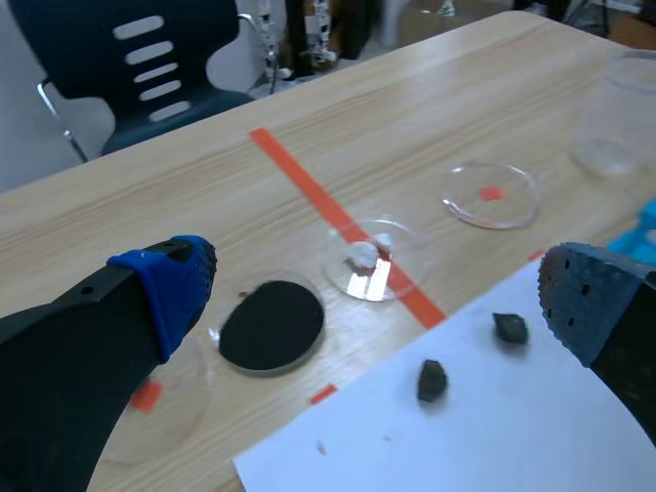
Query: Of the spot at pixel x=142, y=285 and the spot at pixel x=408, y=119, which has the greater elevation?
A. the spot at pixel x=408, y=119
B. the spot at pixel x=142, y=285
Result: B. the spot at pixel x=142, y=285
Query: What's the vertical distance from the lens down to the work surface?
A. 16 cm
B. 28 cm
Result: B. 28 cm
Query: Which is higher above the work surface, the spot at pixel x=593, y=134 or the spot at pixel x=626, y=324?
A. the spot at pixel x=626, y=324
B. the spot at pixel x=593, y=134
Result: A. the spot at pixel x=626, y=324
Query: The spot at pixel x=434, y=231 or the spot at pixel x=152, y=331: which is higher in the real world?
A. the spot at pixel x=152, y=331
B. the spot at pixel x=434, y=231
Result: A. the spot at pixel x=152, y=331
